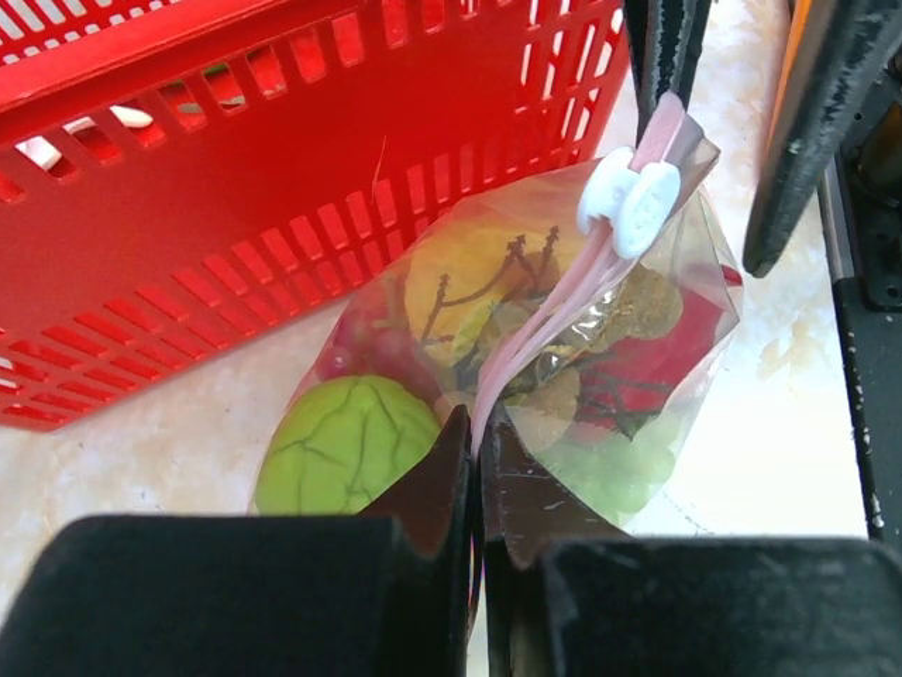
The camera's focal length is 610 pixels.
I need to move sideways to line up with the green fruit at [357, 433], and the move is 4 cm to the left.
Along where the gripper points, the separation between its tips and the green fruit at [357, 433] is 3 cm.
